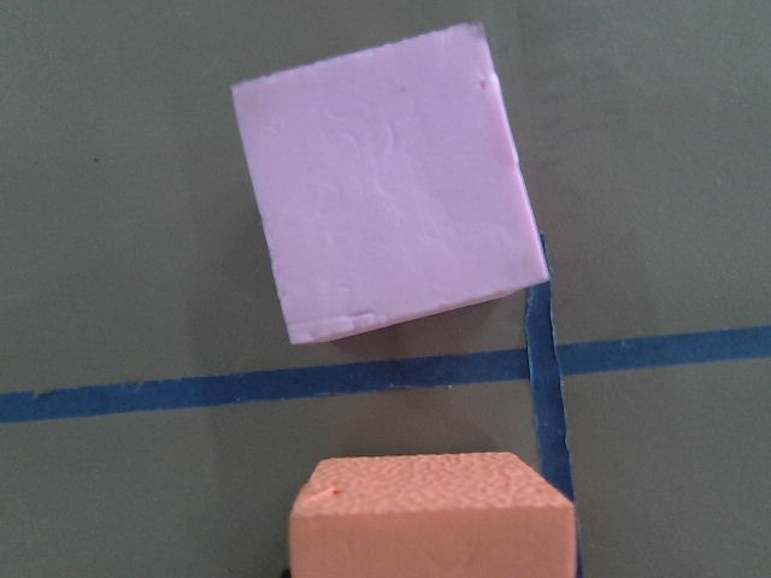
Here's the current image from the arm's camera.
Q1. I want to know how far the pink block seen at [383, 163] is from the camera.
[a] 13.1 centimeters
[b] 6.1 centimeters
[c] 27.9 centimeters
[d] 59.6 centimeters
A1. [a]

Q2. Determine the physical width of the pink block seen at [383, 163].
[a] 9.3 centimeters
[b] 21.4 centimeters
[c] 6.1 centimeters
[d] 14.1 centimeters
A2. [c]

